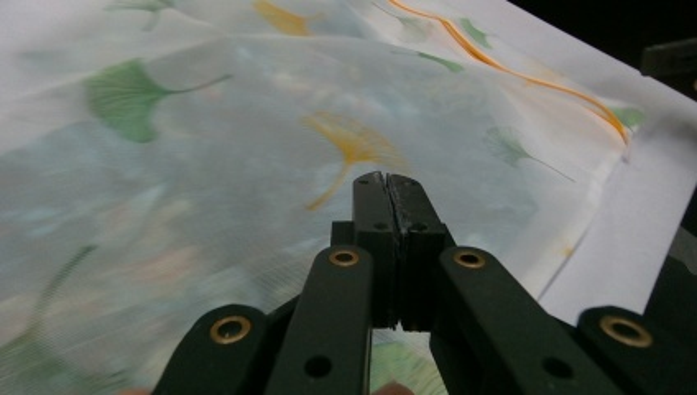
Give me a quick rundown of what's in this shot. A black two-finger gripper with brass-coloured rings at its joints is closed over a translucent, leaf-printed mesh pouch lying on a white surface.
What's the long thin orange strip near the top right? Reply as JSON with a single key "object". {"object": "zipper"}
Find the distance between pixel (23, 188) and the zip at (528, 78). (Unit: inches) Round it. Answer in JSON. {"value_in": 16}
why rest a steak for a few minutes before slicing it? Resting helps the meat hold on to its juices, so less runs out when you cut it.
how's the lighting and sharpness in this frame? It's fairly dim and a bit soft, with muted colours.
Is distance camera to the zip at (528, 78) smaller than 8 inches? Answer in JSON. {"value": false}
Please report the distance between the lens and the bag at (249, 165). (Unit: inches) Round it. Answer in JSON. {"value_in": 7}
What is the depth value of pixel (23, 188)? (Unit: inches) Round it. Answer in JSON. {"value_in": 6}
